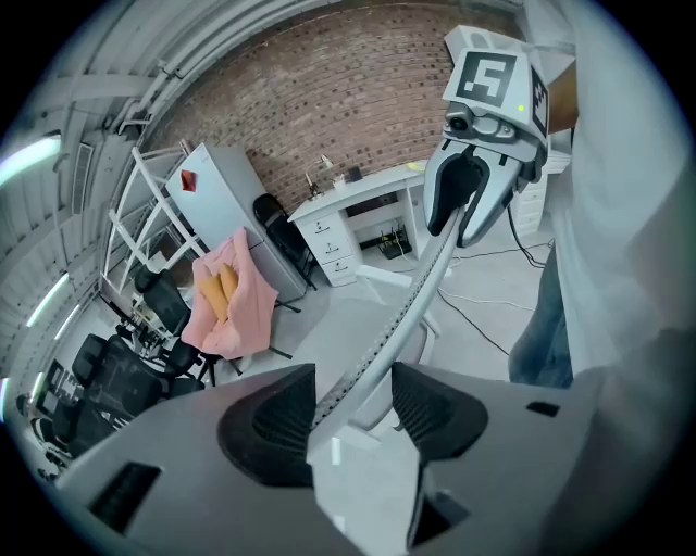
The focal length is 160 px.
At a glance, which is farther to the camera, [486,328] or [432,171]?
[486,328]

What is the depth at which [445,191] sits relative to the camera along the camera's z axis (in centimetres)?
15.8

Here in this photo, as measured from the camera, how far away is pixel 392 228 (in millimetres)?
1705

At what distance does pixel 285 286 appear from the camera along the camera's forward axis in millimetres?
1477

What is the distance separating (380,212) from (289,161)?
3.281 feet

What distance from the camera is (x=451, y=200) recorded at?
163 mm

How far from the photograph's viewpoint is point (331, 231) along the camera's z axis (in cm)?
121.5

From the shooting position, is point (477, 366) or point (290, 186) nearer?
point (477, 366)

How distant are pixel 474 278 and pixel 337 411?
1.341m

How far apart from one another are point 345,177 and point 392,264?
37.56 inches

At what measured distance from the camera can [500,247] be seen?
1.136 m

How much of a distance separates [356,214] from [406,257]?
673 millimetres

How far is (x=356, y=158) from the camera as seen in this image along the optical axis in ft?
4.292

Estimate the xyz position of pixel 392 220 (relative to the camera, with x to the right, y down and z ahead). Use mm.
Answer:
(426, -623, 1638)

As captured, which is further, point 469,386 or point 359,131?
point 359,131

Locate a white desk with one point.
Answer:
[359,205]

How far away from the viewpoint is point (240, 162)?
3.443ft

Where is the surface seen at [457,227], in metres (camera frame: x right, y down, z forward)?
(0.109, -0.055, 0.149)
